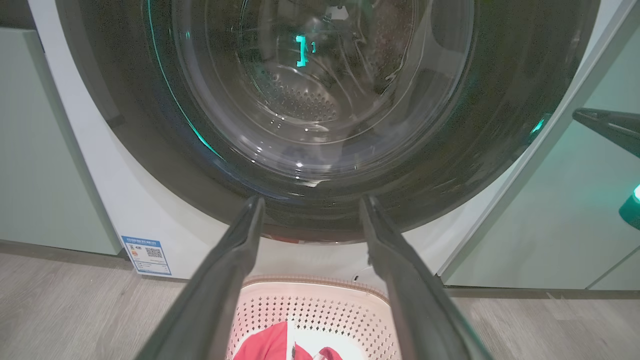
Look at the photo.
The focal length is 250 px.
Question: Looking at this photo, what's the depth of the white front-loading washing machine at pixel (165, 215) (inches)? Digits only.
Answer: 15.4

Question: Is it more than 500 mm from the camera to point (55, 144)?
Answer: Nope

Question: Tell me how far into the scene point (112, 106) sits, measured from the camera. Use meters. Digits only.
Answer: 0.257

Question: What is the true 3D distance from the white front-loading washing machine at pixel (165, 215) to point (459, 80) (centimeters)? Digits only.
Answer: 44.7

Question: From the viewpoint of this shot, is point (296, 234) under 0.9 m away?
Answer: Yep

